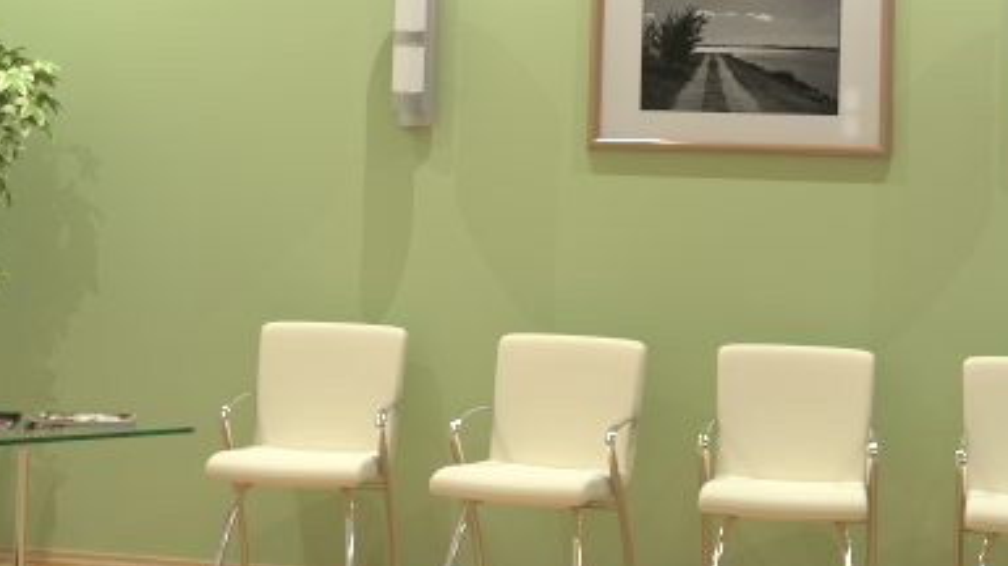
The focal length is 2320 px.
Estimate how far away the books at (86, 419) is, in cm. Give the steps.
Endpoints: (24, 420), (135, 420)
Actual span: about 33.5 cm
Apparent span = 135 - 24 = 111 px
Depth = focal length * actual span / apparent span = 2320 * 33.5 / 111 = 700.2 cm
